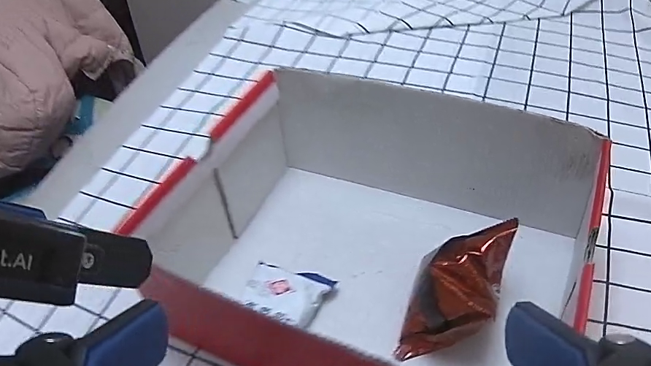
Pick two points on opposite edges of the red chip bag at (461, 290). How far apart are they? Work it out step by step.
Physical span: about 5.4 cm
Edge pixels: (418, 277), (496, 301)
Apparent span = sqrt((496 - 418)^2 + (301 - 277)^2) = 82 px
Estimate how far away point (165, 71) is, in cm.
67.8
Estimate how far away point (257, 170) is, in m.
0.46
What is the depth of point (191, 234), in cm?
39.0
